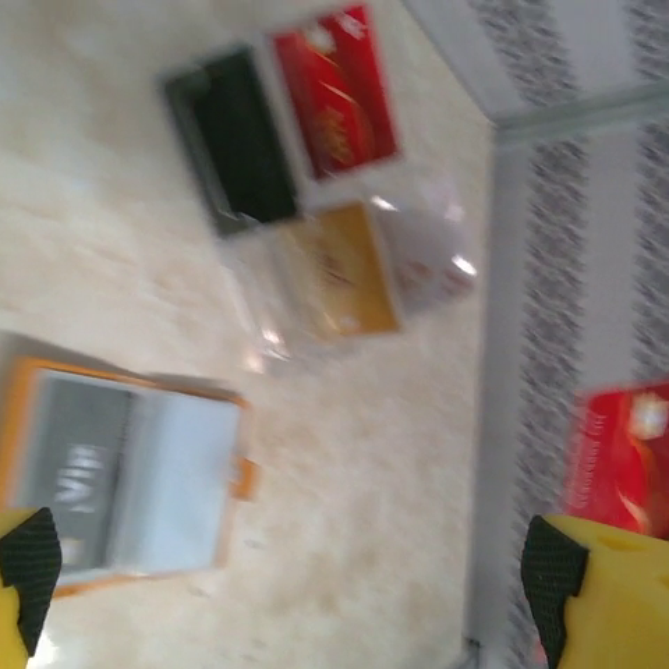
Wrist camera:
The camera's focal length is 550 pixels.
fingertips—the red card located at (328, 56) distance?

From the fingertips, the distance to the red card located at (328, 56) comes to 27.9 centimeters.

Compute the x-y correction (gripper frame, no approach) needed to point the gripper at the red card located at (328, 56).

The in-plane displacement from the gripper axis to the red card located at (328, 56) amounts to 2.0 centimeters to the right and 8.0 centimeters up.

